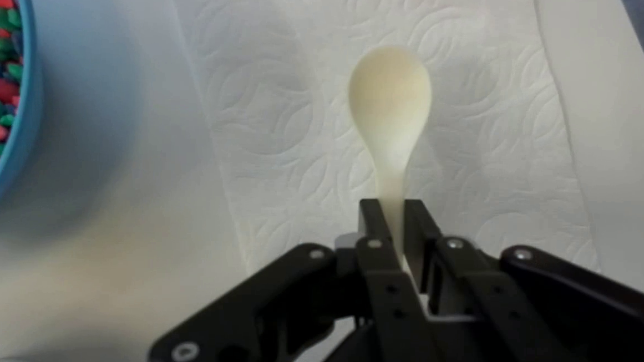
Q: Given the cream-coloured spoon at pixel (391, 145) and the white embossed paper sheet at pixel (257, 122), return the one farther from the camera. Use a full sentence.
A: Seen from the camera, of the cream-coloured spoon at pixel (391, 145) and the white embossed paper sheet at pixel (257, 122) the further one is the white embossed paper sheet.
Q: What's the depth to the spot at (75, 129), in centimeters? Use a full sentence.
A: From where the picture was taken, the spot at (75, 129) is about 18.8 cm away.
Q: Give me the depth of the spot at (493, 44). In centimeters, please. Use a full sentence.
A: The range from the camera to the spot at (493, 44) is 22.2 cm.
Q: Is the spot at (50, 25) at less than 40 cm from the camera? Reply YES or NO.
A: YES.
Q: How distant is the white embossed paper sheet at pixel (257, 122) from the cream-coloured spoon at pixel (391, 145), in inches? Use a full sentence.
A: The segment joining the cream-coloured spoon at pixel (391, 145) and the white embossed paper sheet at pixel (257, 122) has a length of 2.7 in.
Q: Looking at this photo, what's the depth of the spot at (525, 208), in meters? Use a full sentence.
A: The depth of the spot at (525, 208) is 0.217 m.
